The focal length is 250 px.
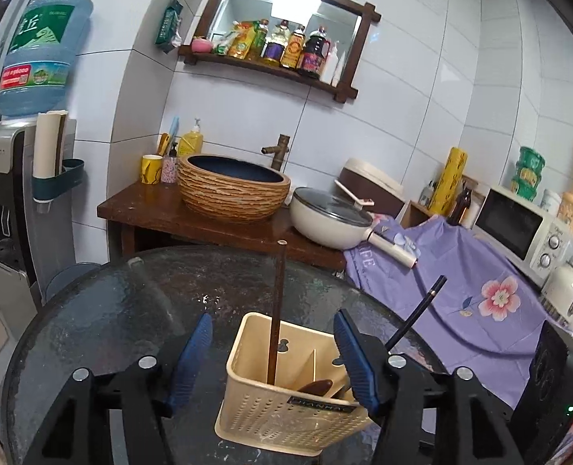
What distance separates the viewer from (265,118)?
3.199 ft

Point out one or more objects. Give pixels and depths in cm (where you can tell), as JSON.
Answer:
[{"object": "black chopstick", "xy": [419, 312], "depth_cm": 20.2}, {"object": "basin", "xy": [233, 189], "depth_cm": 65.3}, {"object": "brown chopstick", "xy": [277, 312]}, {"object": "lidded pan", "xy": [330, 221], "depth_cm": 70.9}, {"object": "round glass table", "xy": [114, 308]}, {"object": "microwave", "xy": [515, 229]}]

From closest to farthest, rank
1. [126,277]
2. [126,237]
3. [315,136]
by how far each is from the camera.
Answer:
[126,277] < [126,237] < [315,136]

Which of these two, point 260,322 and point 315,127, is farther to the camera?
point 315,127

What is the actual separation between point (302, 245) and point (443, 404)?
690mm

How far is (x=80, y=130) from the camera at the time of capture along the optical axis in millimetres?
522

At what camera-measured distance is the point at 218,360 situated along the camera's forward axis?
1.004 feet

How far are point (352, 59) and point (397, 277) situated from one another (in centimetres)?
92.0

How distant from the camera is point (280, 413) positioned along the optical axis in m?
0.156

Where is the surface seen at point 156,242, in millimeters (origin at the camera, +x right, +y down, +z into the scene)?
(-449, 29, 770)

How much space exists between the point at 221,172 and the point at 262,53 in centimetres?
52.7

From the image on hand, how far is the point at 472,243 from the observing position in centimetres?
76.9

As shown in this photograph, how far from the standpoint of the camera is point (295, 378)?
0.221m

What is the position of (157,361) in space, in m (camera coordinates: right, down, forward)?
(-0.046, 0.046, 0.071)

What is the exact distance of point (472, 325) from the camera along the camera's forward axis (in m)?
0.578

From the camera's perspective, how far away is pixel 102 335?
0.259 meters

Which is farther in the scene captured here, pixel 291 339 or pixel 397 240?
pixel 397 240

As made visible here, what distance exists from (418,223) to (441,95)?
2.385 ft
